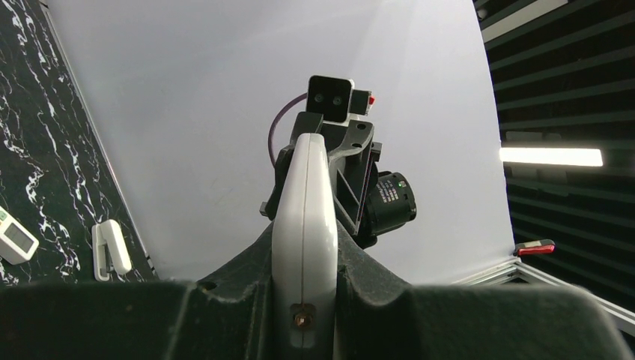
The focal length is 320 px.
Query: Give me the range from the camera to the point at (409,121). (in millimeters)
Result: Approx. 827 mm.
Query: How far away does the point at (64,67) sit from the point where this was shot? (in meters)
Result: Approx. 0.669 m.
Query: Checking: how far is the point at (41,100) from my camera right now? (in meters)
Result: Approx. 0.560 m.
